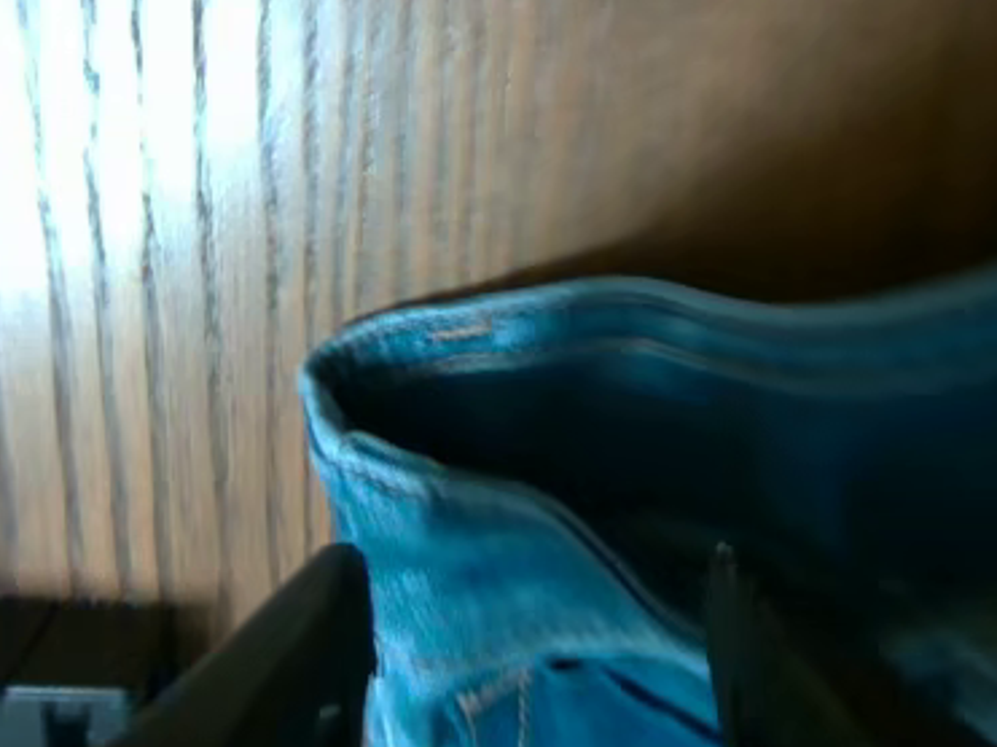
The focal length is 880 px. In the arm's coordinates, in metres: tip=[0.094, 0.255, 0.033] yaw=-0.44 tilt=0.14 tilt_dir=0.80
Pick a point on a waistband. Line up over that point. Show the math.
Waistband: pixel (562, 374)
Going straight down, the gripper lands at: (525, 429)
Offset right in the image ≈ 0.006 m
Offset up in the image ≈ 0.009 m
Image right, in the arm's axes = (cos(yaw), sin(yaw)) = (cos(-0.44), sin(-0.44)) = (0.905, -0.426)
Image up, in the arm's axes = (-sin(yaw), cos(yaw)) = (0.426, 0.905)
Move = offset right × image right + offset up × image up = 0.006 × (0.905, -0.426) + 0.009 × (0.426, 0.905) = (0.009, 0.006) m
Target = tip + move = (0.094, 0.255) + (0.009, 0.006) = (0.103, 0.261) m
Distance to move = √(0.009² + 0.006²) = 0.011 m
Lined up already (within 0.02 m)? 0.011 < 0.02, so yes
